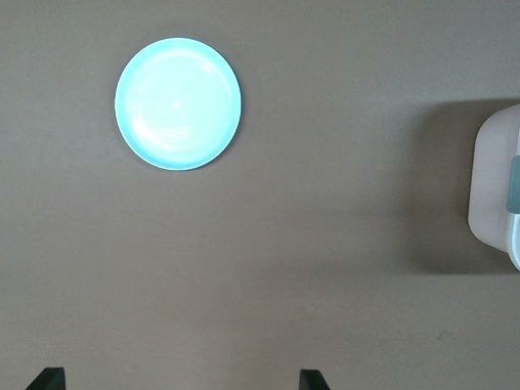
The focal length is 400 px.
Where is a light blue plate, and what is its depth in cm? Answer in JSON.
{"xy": [177, 96], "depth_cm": 58.7}
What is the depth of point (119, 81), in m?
0.580
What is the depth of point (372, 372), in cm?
65.7
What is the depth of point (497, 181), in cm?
50.4
